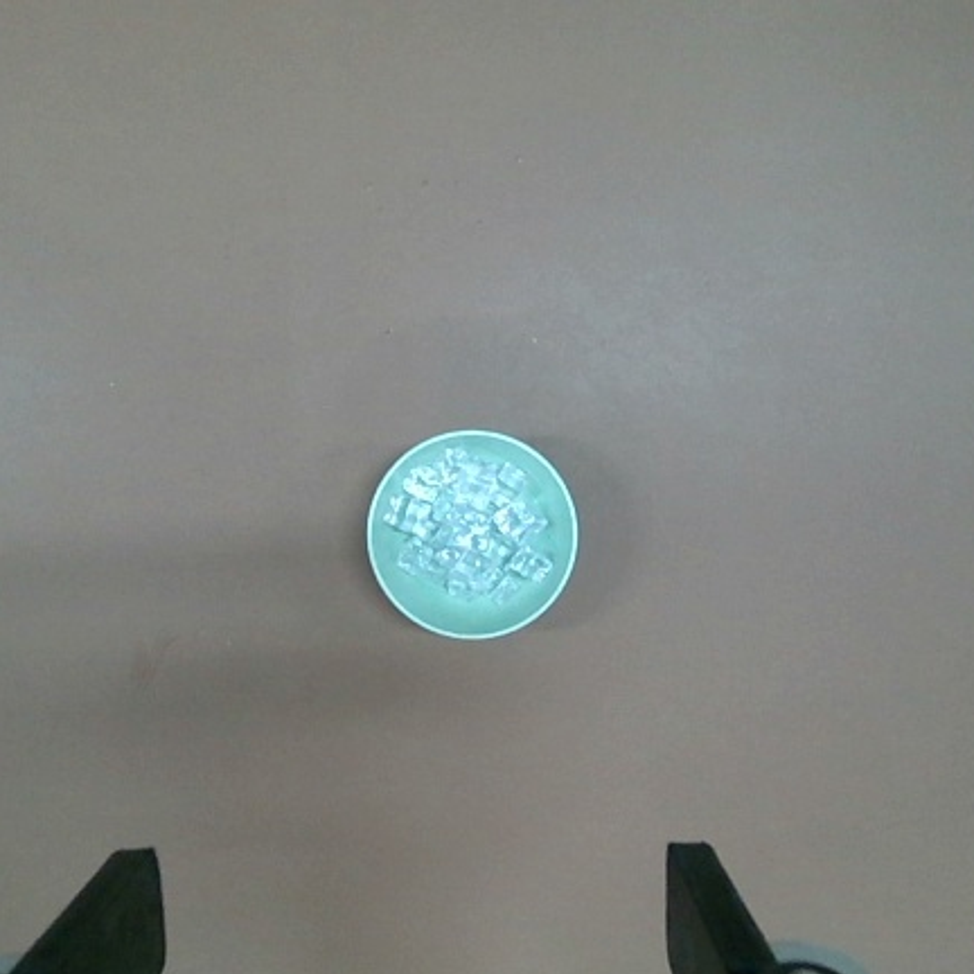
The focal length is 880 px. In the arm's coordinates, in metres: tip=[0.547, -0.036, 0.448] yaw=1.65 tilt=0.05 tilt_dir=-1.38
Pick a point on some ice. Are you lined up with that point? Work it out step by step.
Ice: pixel (472, 530)
Where the gripper would land: (484, 555)
Gap right in the picture ≈ -0.008 m
Gap up in the picture ≈ 0.018 m
Picture right, in the arm's axes = (cos(yaw), sin(yaw)) = (cos(1.65), sin(1.65)) = (-0.079, 0.997)
Picture up, in the arm's axes = (-sin(yaw), cos(yaw)) = (-0.997, -0.079)
Move = gap right * picture right + gap up * picture up = -0.008 * (-0.079, 0.997) + 0.018 * (-0.997, -0.079) = (-0.017, -0.009) m
Goal = tip + move = (0.547, -0.036) + (-0.017, -0.009) = (0.530, -0.045) m
Length of the move = sqrt((-0.017)^2 + (-0.009)^2) = 0.019 m
Lined up (within 0.02 m)? 0.019 < 0.02, so yes
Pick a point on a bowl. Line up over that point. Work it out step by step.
Bowl: pixel (388, 567)
Where the gripper would land: (484, 555)
Gap right in the picture ≈ -0.064 m
Gap up in the picture ≈ -0.006 m
Picture right, in the arm's axes = (cos(yaw), sin(yaw)) = (cos(1.65), sin(1.65)) = (-0.079, 0.997)
Picture up, in the arm's axes = (-sin(yaw), cos(yaw)) = (-0.997, -0.079)
Move = gap right * picture right + gap up * picture up = -0.064 * (-0.079, 0.997) + (-0.006) * (-0.997, -0.079) = (0.011, -0.063) m
Goal = tip + move = (0.547, -0.036) + (0.011, -0.063) = (0.558, -0.099) m
Length of the move = sqrt(0.011^2 + (-0.063)^2) = 0.064 m
Already lined up (within 0.02 m)? 0.064 >= 0.02, so no
